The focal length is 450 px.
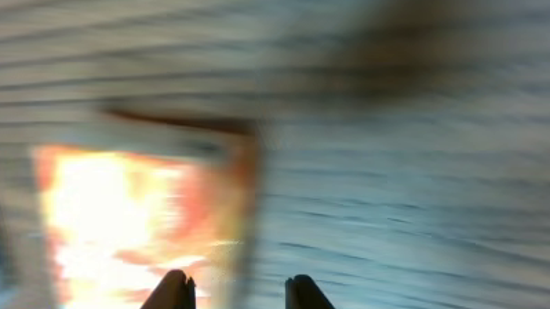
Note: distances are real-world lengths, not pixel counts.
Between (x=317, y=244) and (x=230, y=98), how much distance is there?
0.169 ft

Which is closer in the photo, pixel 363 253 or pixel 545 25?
pixel 545 25

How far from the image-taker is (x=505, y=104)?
10.7 cm

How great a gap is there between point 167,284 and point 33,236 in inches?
4.36

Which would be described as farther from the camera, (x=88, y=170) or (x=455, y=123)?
(x=88, y=170)

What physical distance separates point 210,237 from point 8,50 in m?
0.086

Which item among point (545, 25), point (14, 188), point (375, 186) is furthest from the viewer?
point (14, 188)

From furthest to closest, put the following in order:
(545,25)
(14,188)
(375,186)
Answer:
(14,188) → (375,186) → (545,25)

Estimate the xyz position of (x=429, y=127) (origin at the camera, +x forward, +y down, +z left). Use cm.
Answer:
(11.4, -0.7, -3.9)

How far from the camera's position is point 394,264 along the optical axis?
0.440 ft

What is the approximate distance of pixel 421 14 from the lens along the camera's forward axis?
4.05 inches

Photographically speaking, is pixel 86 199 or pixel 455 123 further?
pixel 86 199

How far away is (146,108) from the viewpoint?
0.131 meters

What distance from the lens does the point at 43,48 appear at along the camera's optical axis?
0.131 metres

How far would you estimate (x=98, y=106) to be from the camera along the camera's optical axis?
13.5cm

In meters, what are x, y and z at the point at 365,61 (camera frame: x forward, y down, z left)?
(0.110, -0.023, -0.022)

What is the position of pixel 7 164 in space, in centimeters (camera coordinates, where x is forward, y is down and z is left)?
(15.5, 0.4, 9.6)

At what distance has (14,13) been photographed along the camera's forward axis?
0.127m

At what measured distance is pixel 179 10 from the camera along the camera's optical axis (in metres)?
0.115

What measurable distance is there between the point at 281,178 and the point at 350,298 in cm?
4.6

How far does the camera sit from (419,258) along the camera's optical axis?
132mm

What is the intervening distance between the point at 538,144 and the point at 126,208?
0.382ft

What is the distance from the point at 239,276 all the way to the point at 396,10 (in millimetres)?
97
